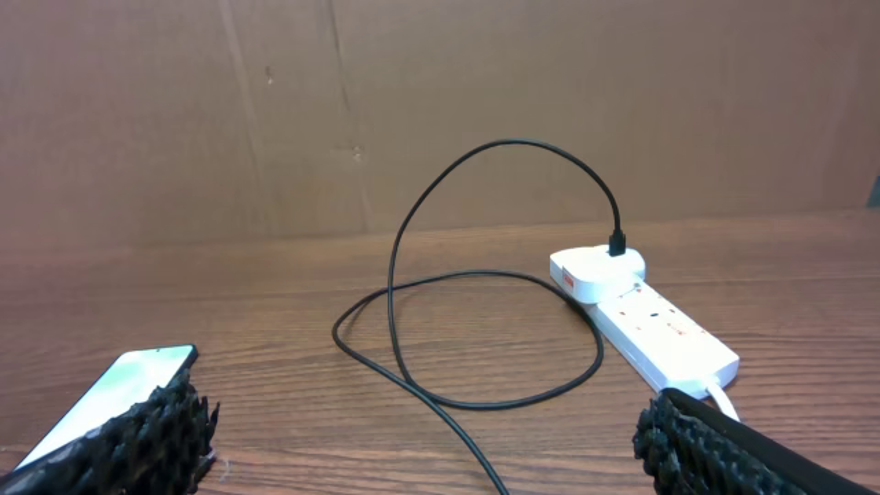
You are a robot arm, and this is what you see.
Q: Horizontal alignment with the phone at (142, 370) requires moving which way, left or right?
A: Left
Q: How far must you still advance to be level with the phone?
A: Approx. 24.3 cm
